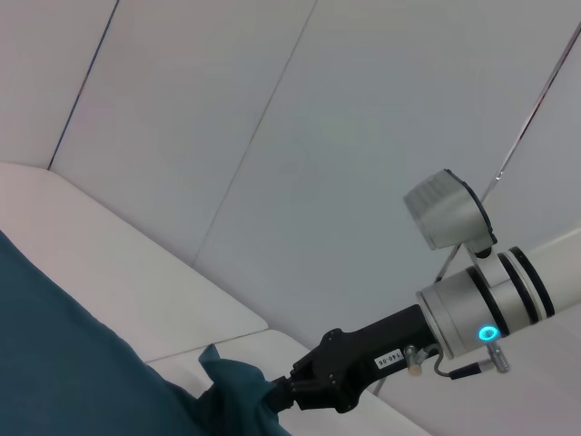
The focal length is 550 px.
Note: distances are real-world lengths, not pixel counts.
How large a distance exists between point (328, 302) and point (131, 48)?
61.2cm

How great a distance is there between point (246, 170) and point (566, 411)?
23.53 inches

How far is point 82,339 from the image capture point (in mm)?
590

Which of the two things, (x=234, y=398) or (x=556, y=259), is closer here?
(x=556, y=259)

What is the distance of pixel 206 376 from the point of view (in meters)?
0.653

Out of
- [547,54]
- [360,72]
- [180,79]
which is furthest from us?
[180,79]

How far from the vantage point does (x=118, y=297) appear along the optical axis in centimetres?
73.8

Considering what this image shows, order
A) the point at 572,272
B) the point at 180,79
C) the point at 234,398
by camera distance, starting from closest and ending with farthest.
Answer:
the point at 572,272, the point at 234,398, the point at 180,79

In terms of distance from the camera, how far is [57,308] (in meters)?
0.623

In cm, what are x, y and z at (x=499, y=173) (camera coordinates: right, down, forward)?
(30.1, -6.8, 78.0)

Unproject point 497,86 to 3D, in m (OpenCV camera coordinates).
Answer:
(0.297, -0.189, 0.782)

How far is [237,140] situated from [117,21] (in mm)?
358

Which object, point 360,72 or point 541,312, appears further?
point 360,72

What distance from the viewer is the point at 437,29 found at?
0.820 metres

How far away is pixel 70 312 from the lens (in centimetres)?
62.4

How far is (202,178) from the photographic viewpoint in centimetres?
99.5

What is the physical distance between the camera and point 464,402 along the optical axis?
2.599ft

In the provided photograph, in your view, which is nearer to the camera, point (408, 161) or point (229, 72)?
point (408, 161)

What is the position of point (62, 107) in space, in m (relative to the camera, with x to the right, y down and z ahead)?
(-0.434, -0.222, 1.089)

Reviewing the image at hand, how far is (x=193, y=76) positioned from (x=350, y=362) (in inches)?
26.65

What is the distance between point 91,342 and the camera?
1.933 feet

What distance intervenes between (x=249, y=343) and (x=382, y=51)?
0.486 metres

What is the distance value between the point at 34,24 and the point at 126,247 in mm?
416
